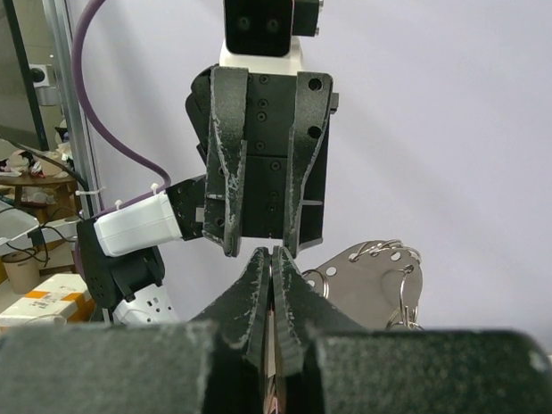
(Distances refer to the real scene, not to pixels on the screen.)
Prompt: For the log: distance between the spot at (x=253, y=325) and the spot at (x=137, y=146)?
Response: 69.9 cm

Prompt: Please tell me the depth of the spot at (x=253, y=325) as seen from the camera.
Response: 7.7 cm

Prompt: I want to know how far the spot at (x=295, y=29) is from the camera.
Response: 24.9 cm

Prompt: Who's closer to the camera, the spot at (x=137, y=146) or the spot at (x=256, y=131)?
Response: the spot at (x=256, y=131)

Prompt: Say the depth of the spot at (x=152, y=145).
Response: 71.4 cm

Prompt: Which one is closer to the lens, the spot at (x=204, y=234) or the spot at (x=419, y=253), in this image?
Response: the spot at (x=204, y=234)

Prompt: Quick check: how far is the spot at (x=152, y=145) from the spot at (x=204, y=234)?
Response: 53.2 cm

